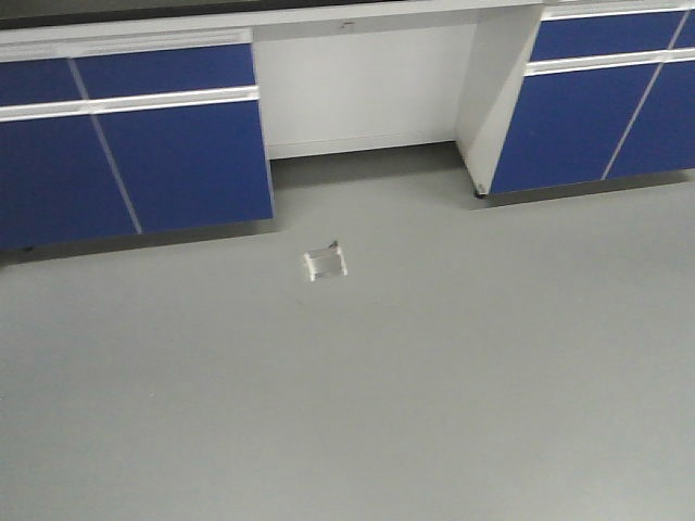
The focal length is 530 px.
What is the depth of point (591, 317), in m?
1.536
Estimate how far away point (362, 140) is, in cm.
189.1
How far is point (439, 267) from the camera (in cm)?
162.8
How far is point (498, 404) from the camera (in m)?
1.370
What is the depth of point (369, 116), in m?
1.821
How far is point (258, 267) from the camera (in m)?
1.634
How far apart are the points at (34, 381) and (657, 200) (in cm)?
197.5
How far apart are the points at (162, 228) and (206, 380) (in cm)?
47.0
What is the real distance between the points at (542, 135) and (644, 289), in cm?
54.7
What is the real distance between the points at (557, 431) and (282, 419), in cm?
67.5
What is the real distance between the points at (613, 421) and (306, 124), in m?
1.261
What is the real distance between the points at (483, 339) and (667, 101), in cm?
87.1
